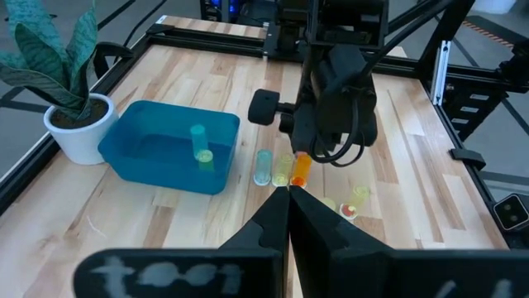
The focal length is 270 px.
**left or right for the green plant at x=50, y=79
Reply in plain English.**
Horizontally, the green plant at x=50, y=79 is offset from the gripper to the left.

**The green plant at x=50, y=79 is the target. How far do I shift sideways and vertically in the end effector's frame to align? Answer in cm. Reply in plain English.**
In the gripper's own frame, pointing the fingers straight at the green plant at x=50, y=79 calls for a shift of 26.6 centimeters to the left and 2.8 centimeters up.

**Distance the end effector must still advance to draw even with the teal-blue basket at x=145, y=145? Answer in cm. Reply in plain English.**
Looking down the gripper's axis, the fingertips are behind the teal-blue basket at x=145, y=145 by 34.1 centimeters.

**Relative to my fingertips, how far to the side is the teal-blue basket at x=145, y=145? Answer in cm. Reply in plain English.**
The left/right gap between the gripper fingers and the teal-blue basket at x=145, y=145 measures 22.0 centimeters to the left.

